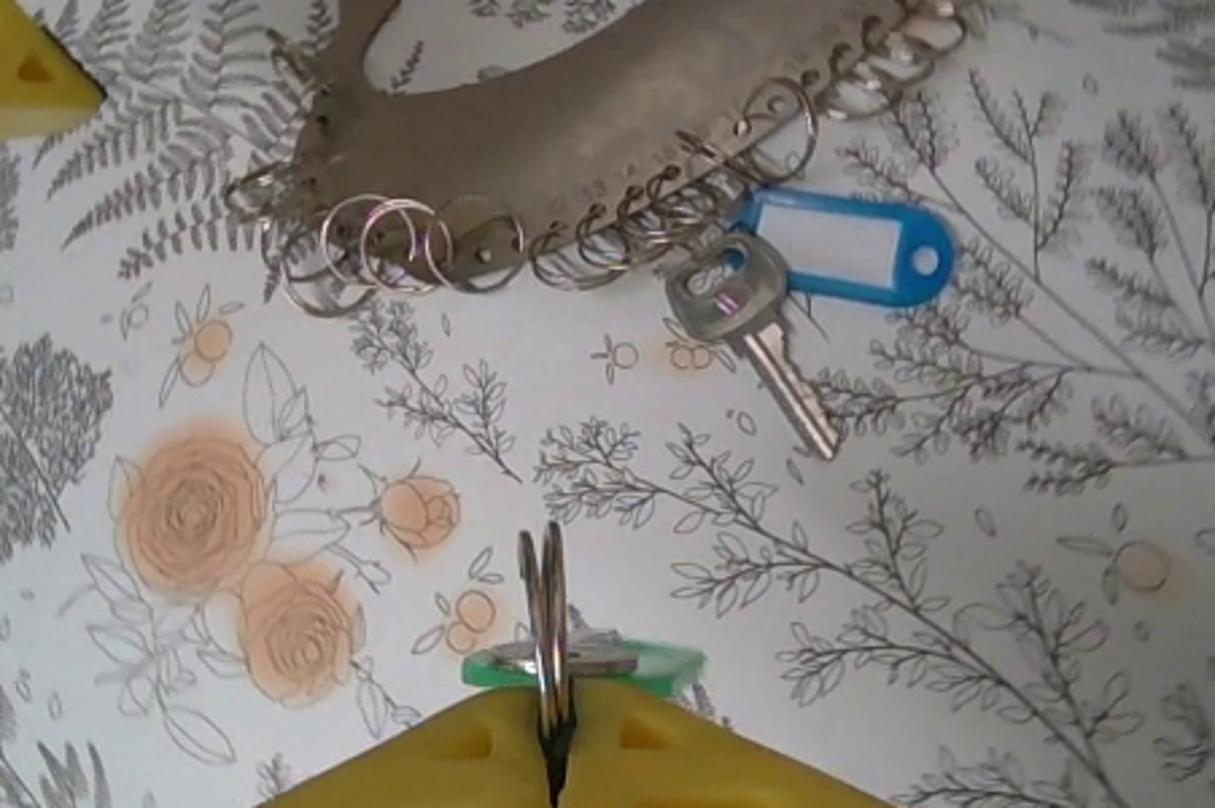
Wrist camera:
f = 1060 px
the blue tag @ 868,251 width - 2 centimetres
real length of the blue tag @ 868,251 - 4 centimetres
estimated depth of the silver key @ 731,286 - 23 centimetres
